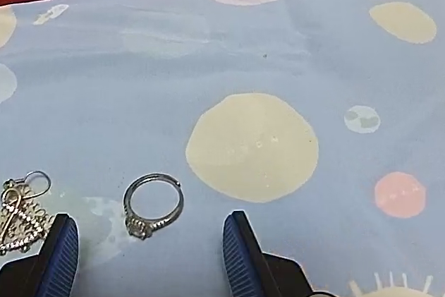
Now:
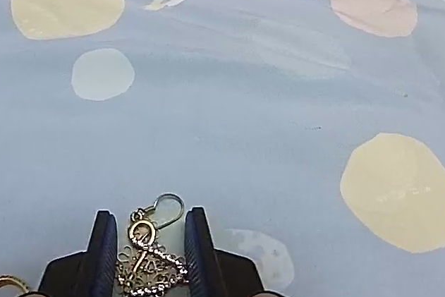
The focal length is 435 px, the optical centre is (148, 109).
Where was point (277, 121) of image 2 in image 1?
[133, 100]
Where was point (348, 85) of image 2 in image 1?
[206, 57]
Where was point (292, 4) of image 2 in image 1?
out of view
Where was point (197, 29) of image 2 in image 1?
[73, 33]
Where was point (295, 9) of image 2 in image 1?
out of view
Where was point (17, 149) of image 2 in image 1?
out of view
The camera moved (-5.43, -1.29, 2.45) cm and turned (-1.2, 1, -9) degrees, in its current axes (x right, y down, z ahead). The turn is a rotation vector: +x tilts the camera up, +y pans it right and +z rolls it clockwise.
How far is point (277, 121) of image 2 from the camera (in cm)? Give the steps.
Match in image 1: (133, 100)
Lens distortion: small
Without the rotation = (133, 100) rotated by (1.2, -1, 9) degrees = (128, 88)
Parallax in x = 128 − 277 = -149 px
Pixels from centre = 128 − 148 = -20 px
Depth = (focal length × move right − pixels from centre × move ahead) / parallax = (435 × (-5.43) − (-20) × 2.45) / (-149) = (-2362.05 − (-49)) / (-149) = -2313.05 / (-149) = 15.5 cm
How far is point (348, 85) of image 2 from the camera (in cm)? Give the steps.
Match in image 1: (206, 57)
Lens distortion: too large to triangulate
Depth by eye ≈ 15.9 cm
